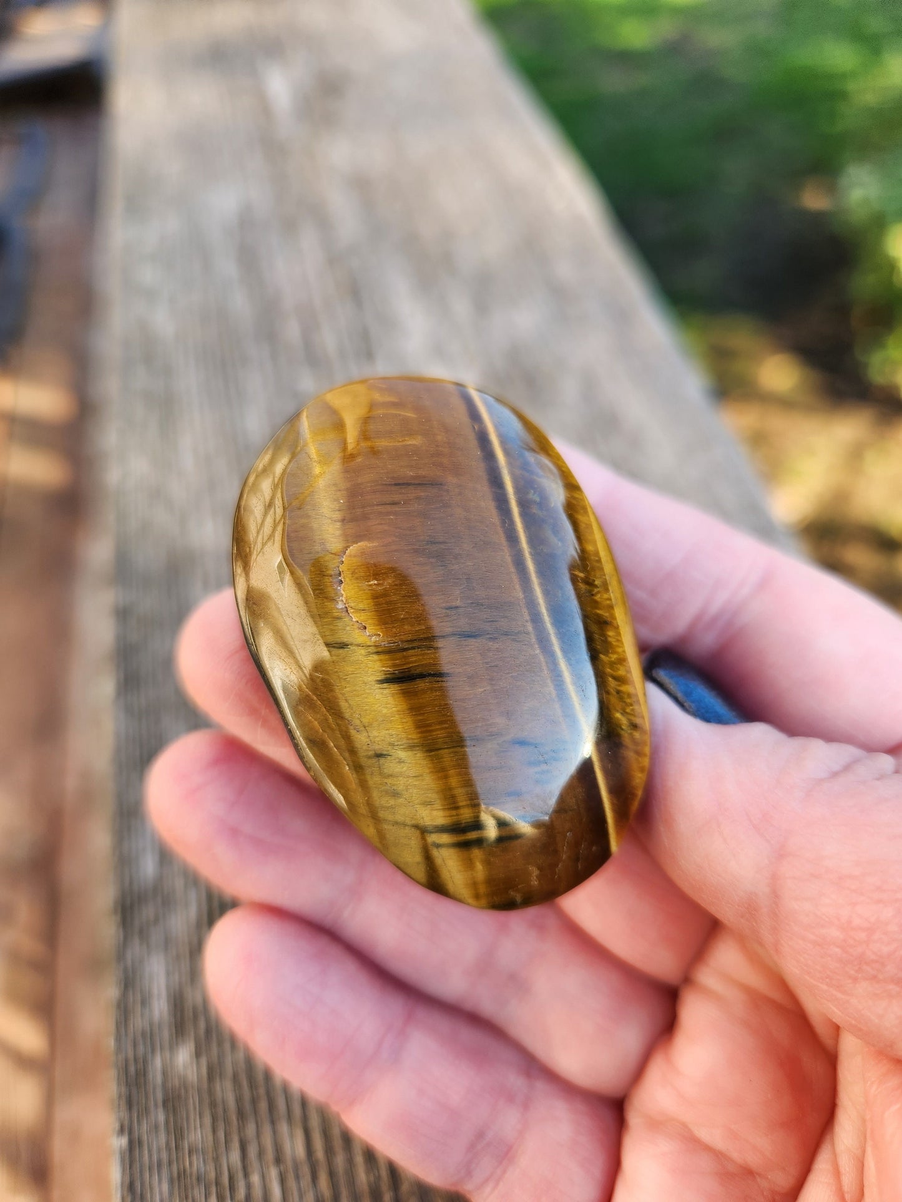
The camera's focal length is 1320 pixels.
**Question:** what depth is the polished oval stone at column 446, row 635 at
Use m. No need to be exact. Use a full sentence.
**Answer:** The range from the camera to the polished oval stone at column 446, row 635 is 0.15 meters.

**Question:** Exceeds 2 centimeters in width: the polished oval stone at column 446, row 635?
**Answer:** Yep

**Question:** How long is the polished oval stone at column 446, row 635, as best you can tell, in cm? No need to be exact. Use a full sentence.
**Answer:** The longest side of the polished oval stone at column 446, row 635 is approximately 6 centimeters.

